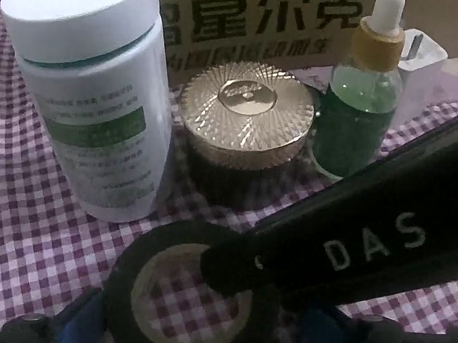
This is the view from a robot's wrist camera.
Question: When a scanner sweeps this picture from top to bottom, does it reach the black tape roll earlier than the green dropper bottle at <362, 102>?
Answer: no

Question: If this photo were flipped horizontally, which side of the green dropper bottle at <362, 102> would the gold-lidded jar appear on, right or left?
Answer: right

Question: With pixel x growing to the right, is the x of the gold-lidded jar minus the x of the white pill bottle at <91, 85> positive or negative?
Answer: positive

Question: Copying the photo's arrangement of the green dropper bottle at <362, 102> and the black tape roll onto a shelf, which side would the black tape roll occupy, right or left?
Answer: left

